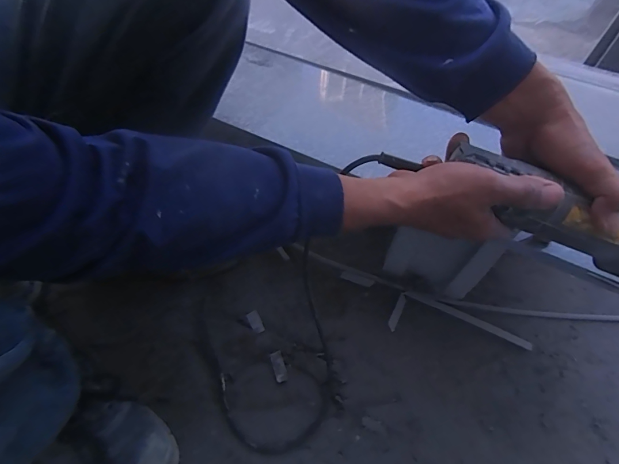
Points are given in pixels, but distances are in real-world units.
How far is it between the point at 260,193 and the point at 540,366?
0.519 m

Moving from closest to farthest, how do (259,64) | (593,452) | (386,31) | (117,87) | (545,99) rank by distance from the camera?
(386,31), (545,99), (117,87), (593,452), (259,64)

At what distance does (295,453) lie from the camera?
1.539 ft

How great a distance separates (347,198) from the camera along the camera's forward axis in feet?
0.997

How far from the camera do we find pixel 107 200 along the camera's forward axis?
243 mm

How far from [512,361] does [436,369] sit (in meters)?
0.117

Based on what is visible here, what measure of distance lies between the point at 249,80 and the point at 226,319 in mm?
404

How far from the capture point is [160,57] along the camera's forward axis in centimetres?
39.2

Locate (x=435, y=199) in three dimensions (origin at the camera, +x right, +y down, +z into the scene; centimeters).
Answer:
(10.6, -2.6, 30.3)

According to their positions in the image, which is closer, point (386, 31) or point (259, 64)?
point (386, 31)

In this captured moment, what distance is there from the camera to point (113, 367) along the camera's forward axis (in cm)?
47.2

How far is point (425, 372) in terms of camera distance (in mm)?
528

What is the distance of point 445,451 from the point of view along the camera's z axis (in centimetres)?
46.8

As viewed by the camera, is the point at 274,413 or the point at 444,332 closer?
the point at 274,413

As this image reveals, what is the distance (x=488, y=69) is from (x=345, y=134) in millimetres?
248

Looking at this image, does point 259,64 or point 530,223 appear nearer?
point 530,223

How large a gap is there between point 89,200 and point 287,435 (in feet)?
1.338

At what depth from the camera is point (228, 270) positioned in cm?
62.3

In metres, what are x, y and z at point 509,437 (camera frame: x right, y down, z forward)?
(0.276, 0.285, 0.476)

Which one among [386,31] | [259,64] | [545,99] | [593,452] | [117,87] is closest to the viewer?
[386,31]

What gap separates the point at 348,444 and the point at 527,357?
0.304m

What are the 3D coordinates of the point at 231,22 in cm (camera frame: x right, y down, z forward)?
(-8.7, -23.1, 41.3)

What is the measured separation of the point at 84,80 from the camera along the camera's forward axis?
0.374m
